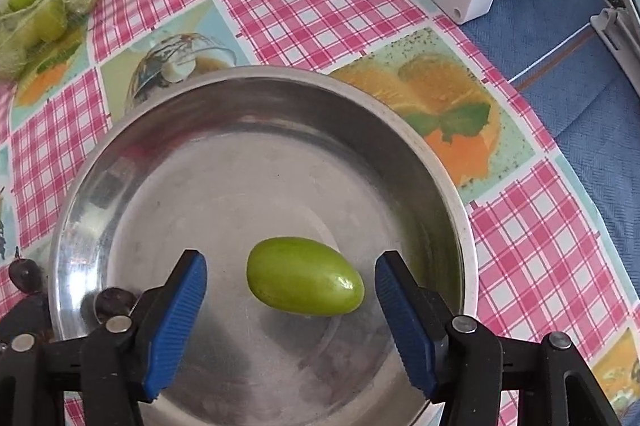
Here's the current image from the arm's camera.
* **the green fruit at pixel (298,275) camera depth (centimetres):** 15
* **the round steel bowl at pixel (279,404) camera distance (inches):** 6
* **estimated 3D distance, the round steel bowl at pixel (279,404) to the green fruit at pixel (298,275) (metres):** 0.08
